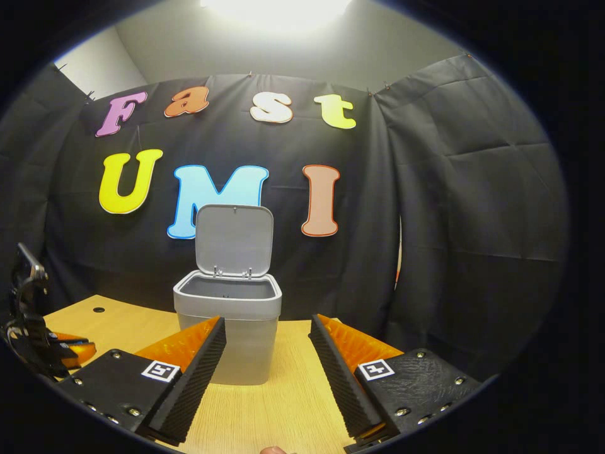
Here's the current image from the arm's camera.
I'm checking: the spot at column 199, row 320 further than 57 centimetres from the camera? Reply YES or NO. NO
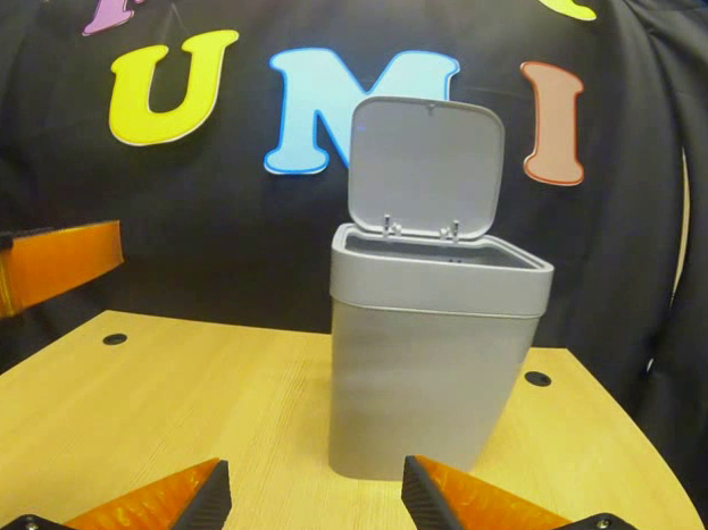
I'm checking: the spot at column 430, row 456 further than 58 centimetres from the camera? Reply YES or NO. NO
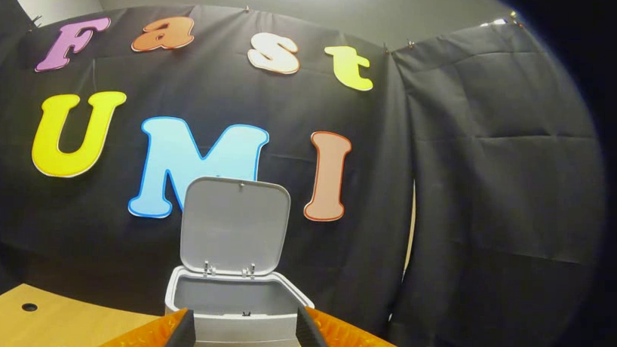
I'm checking: the spot at column 150, row 225 further than 23 centimetres from the camera? Reply YES or NO. YES
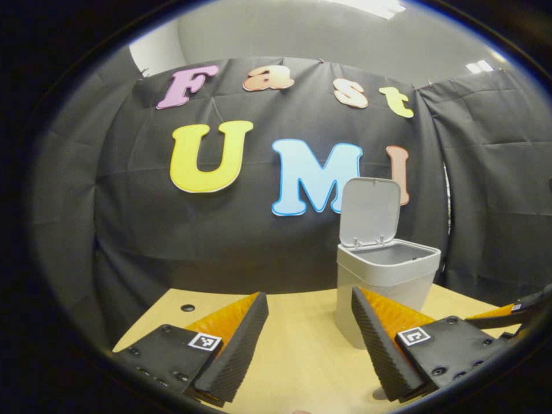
I'm checking: the spot at column 306, row 139 further than 100 centimetres from the camera? Reply YES or NO. NO
